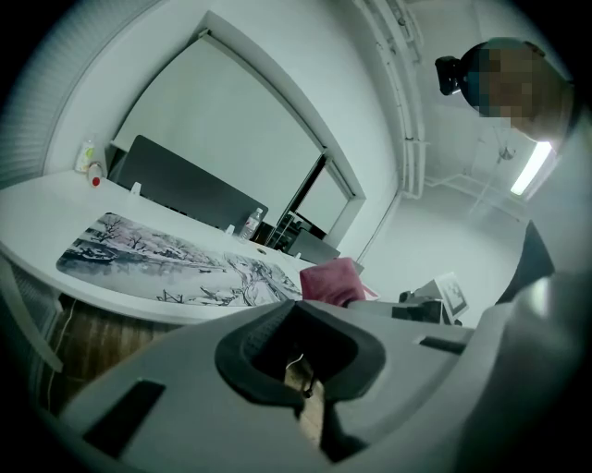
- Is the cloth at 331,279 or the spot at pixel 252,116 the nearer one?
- The cloth at 331,279, it seems.
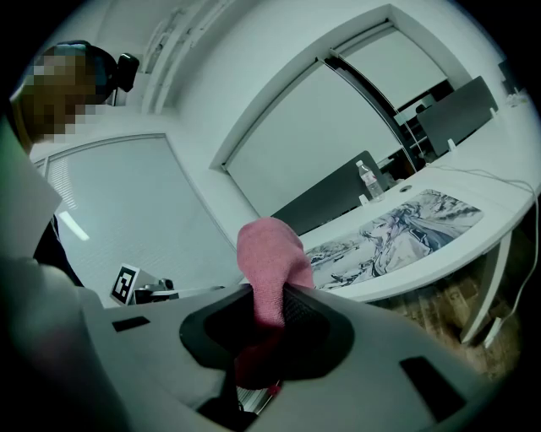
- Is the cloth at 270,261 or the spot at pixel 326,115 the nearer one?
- The cloth at 270,261, it seems.
